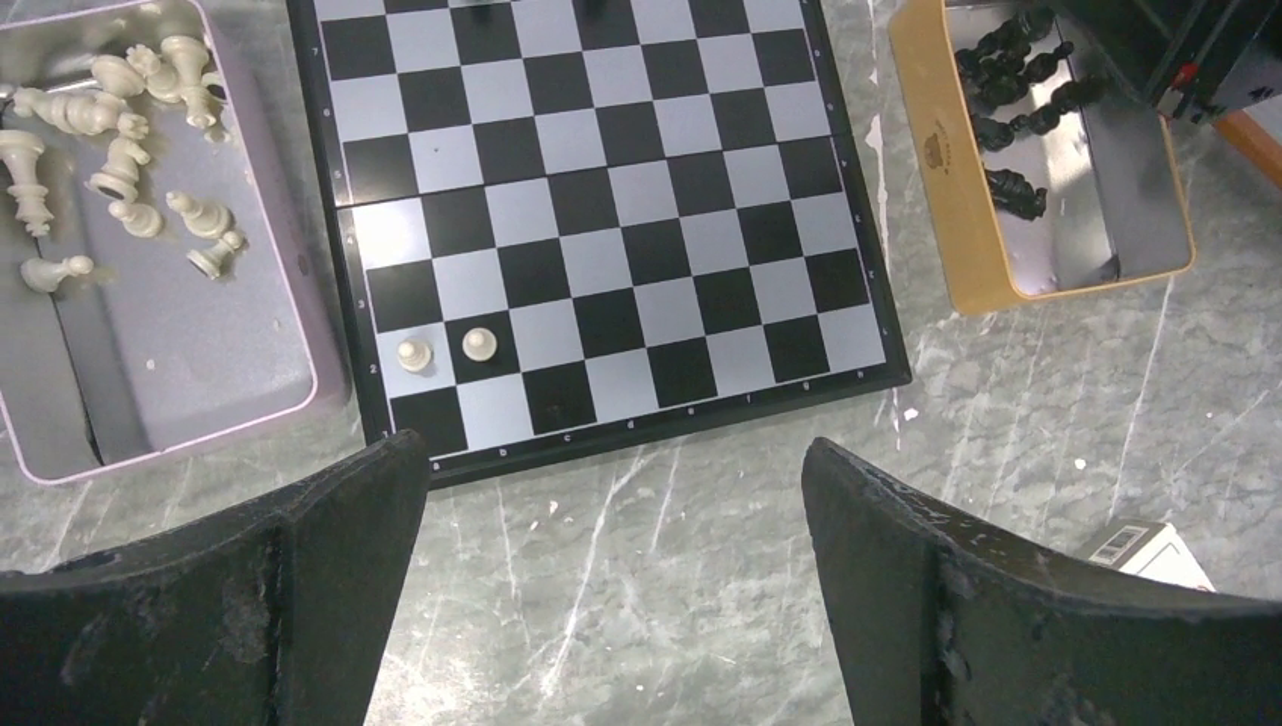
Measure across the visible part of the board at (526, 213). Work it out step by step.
Actual size ≈ 27.8 cm
Opposite edges: (334, 249), (855, 154)
Apparent size = √((855 - 334)² + (249 - 154)²) = 530 px
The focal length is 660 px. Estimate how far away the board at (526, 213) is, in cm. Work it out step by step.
Depth = focal length · actual size / apparent size = 660 · 27.8 / 530 = 34.6 cm
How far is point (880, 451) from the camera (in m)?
0.364
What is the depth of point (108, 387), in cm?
30.3
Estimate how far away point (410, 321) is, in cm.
31.5
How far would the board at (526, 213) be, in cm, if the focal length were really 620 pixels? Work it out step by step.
Depth = focal length · actual size / apparent size = 620 · 27.8 / 530 = 32.5 cm
